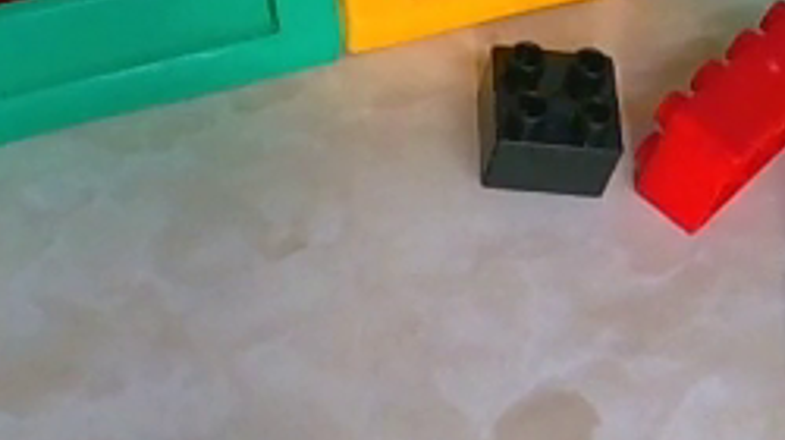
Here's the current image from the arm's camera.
Listing them left to right as the camera sees them, which should I name first, the black lego near x=547, y=117 or the red lego near x=752, y=114? Answer: the black lego
Which way would a fan aimed from the red lego near x=752, y=114 at the black lego near x=547, y=117 push the air, right or left as seen by the camera? Answer: left
